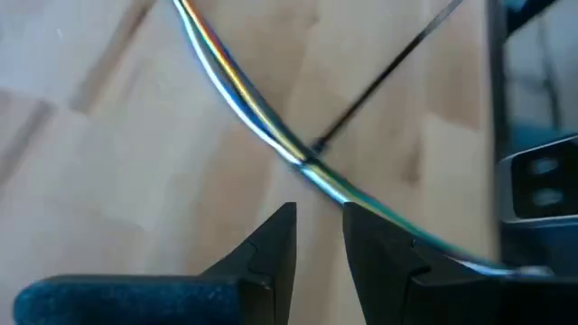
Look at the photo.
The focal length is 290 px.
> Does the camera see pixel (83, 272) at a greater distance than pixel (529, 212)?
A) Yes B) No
B
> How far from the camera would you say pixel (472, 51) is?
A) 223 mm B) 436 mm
A
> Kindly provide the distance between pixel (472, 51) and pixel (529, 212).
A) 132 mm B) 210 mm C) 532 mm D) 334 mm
A
